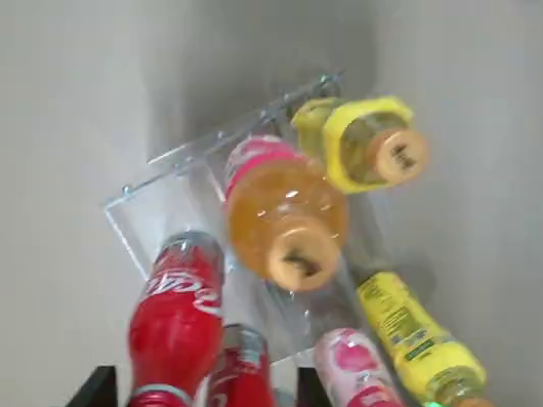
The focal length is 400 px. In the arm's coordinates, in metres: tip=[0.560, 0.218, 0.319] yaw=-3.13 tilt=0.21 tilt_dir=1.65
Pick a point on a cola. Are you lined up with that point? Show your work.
Cola: at (175, 349)
Where the gripper would land: (215, 308)
Offset right in the picture ≈ -0.017 m
Offset up in the picture ≈ -0.004 m
Picture right, in the arm's axes = (cos(yaw), sin(yaw)) = (cos(-3.13), sin(-3.13)) = (-1.000, -0.012)
Picture up, in the arm's axes = (-sin(yaw), cos(yaw)) = (0.012, -1.000)
Move = offset right × picture right + offset up × picture up = -0.017 × (-1.000, -0.012) + (-0.004) × (0.012, -1.000) = (0.017, 0.004) m
New position = tip + move = (0.560, 0.218) + (0.017, 0.004) = (0.577, 0.222) m
Length of the move = √(0.017² + 0.004²) = 0.017 m
Lined up (within 0.02 m)? 0.017 < 0.02, so yes
